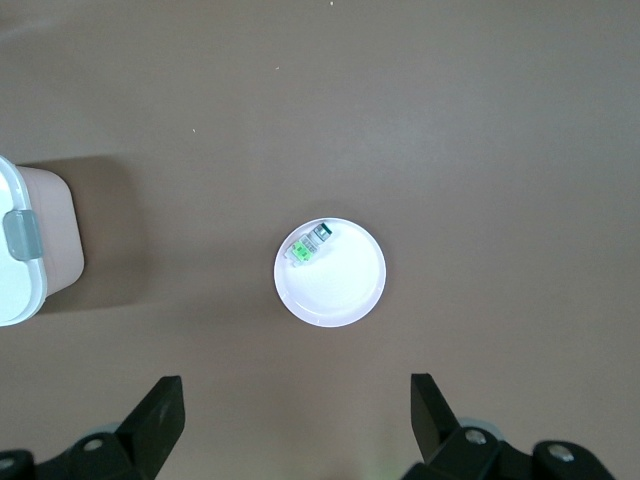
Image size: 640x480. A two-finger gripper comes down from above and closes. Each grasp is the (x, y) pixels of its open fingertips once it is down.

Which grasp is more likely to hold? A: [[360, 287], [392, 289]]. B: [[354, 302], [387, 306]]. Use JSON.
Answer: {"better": "A", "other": "off_balance"}

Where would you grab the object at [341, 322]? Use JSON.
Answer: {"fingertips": [[269, 272], [290, 272]]}

